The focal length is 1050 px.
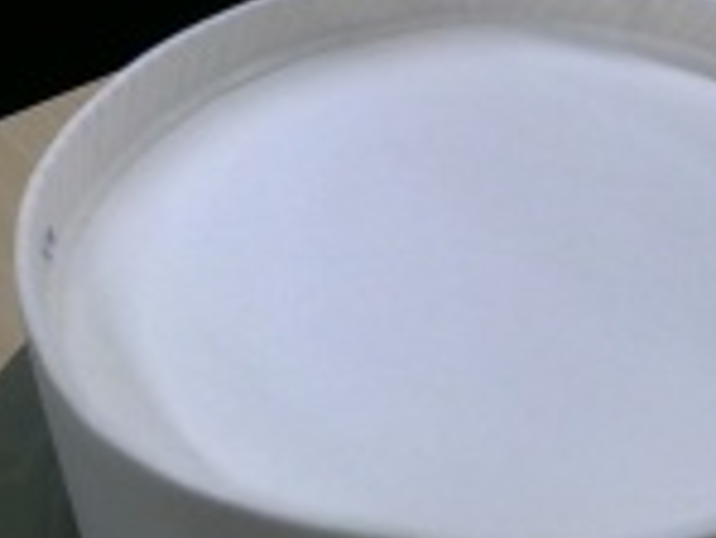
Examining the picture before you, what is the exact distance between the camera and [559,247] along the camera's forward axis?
0.073m

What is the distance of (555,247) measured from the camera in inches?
2.87

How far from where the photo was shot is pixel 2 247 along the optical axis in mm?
417

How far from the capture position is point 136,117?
0.083 m

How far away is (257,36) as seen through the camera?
0.089m

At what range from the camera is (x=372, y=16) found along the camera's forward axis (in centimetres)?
9.2

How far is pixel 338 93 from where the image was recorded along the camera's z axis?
8.7cm

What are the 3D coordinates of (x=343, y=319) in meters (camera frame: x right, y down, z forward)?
(-0.001, 0.003, 0.070)

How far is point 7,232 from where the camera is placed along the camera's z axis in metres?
0.424

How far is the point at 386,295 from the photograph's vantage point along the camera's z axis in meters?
0.071
